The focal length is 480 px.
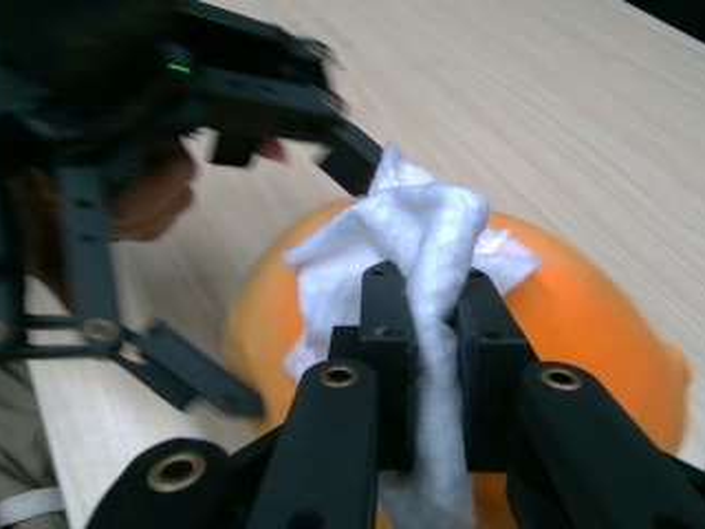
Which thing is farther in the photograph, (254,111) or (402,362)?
(254,111)

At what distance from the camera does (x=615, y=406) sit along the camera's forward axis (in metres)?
0.060

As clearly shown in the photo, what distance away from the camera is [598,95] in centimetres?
38.2

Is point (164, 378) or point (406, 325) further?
point (164, 378)

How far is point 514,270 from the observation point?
0.339ft

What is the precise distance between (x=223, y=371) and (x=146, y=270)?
0.172 meters

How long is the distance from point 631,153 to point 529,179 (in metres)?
0.089

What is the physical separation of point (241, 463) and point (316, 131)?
0.128 metres

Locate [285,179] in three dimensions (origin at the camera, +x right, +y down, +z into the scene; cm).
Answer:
(-4.3, -5.5, 31.2)

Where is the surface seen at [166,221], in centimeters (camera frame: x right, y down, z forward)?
(-7.5, -1.7, 19.7)

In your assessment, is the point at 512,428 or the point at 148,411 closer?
the point at 512,428

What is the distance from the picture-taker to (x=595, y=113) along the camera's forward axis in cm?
36.8

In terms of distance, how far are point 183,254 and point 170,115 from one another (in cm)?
13.8

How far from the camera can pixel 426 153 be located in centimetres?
33.2

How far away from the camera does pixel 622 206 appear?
1.003ft

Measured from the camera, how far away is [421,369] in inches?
3.24

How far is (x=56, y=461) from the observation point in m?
0.205
